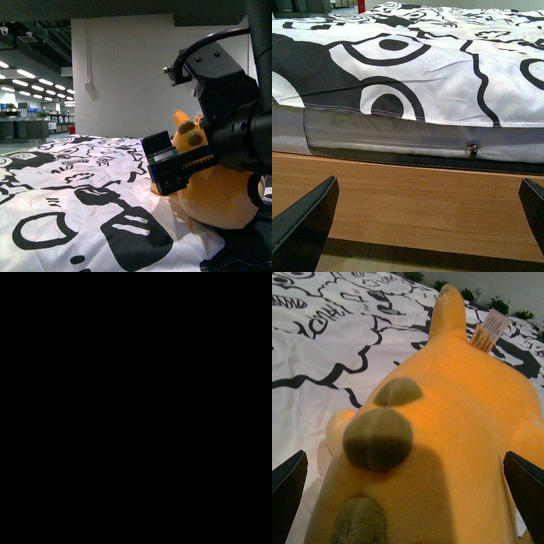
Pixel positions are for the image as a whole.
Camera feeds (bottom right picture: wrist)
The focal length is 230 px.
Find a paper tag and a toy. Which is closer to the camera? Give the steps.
Paper tag: pixel (488, 328), depth ≈ 19.5 cm
Toy: pixel (449, 417), depth ≈ 8.8 cm
Depths: 8.8 < 19.5
Closer to the camera: toy
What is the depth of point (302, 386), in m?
0.26
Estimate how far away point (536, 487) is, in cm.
8.2
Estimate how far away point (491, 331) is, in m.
0.19
